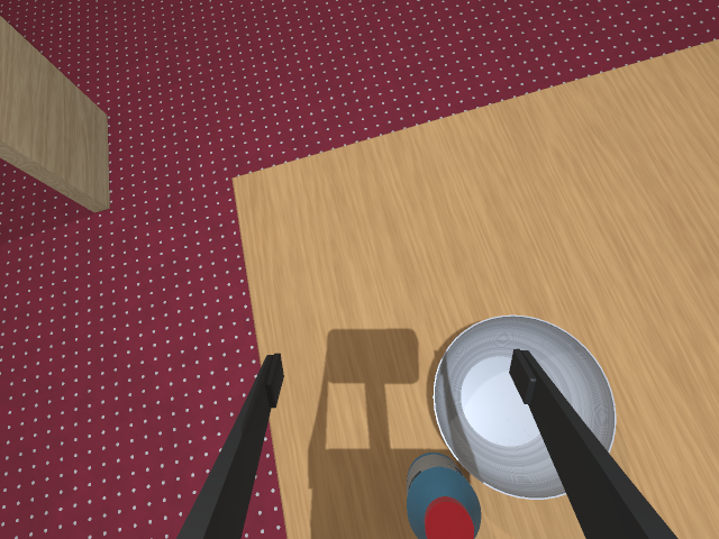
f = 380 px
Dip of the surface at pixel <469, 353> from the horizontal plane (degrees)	52
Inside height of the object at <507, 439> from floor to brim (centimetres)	5.9
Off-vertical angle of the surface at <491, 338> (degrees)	34
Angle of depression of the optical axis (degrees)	71
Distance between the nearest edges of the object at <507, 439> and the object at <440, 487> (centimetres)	0.5
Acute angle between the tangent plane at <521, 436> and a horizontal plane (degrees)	0
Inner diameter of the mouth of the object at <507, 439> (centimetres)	14.3
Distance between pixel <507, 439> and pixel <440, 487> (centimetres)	12.9
